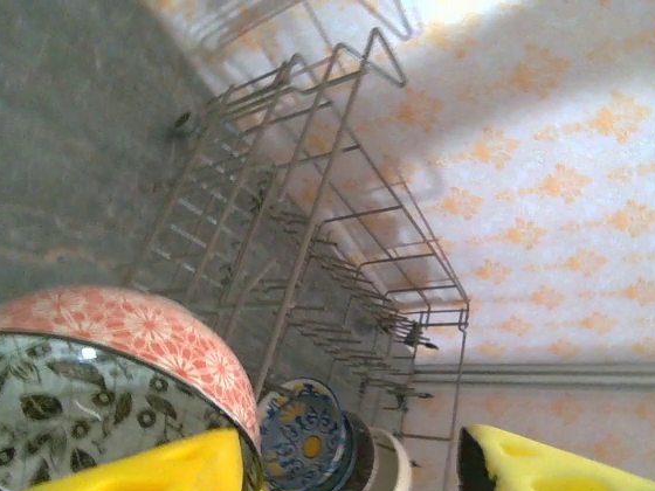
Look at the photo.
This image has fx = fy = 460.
The distance from the fingertips to the blue-patterned bowl @ (x=300, y=417) is 0.433 m.
